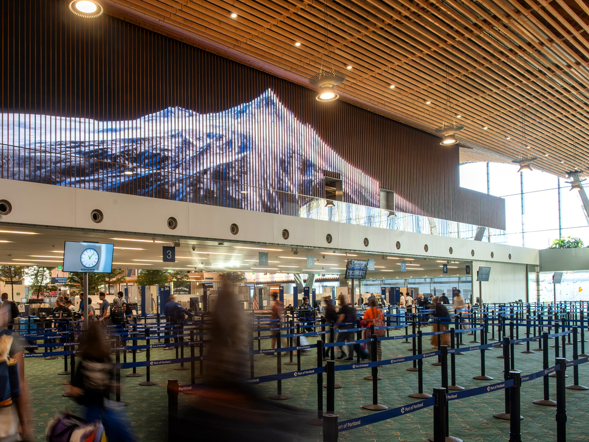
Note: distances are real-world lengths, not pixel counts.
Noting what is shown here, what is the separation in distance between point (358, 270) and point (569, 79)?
9212 millimetres

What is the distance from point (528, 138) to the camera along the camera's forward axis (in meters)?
23.5

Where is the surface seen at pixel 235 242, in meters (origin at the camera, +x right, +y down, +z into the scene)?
(-1.93, 0.72, 16.60)

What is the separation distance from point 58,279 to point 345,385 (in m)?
39.4

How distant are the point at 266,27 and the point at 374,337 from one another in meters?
10.2

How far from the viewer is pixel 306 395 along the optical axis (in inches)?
284

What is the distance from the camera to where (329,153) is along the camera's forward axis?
21352 mm

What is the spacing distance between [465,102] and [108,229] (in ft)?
46.2

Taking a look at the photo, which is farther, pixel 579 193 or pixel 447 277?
pixel 447 277

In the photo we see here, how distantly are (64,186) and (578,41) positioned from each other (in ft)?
46.9

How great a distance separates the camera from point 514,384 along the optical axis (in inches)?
176

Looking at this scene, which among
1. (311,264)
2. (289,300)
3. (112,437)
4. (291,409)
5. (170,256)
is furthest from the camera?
(289,300)

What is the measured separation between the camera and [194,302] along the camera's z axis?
72.7 feet

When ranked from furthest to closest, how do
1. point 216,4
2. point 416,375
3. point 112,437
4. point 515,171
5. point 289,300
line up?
point 515,171 > point 289,300 > point 216,4 > point 416,375 > point 112,437

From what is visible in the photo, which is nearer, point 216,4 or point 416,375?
point 416,375

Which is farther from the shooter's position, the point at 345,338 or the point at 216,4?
the point at 216,4

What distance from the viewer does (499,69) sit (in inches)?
664

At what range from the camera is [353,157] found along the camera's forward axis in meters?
22.4

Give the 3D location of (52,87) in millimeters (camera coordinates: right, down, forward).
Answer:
(-6396, -3530, 13017)

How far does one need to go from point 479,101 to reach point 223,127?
9.75m

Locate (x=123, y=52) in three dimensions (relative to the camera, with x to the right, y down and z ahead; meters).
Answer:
(-5.07, -5.00, 14.74)

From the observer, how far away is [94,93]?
13.9 meters

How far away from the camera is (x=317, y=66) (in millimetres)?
16704
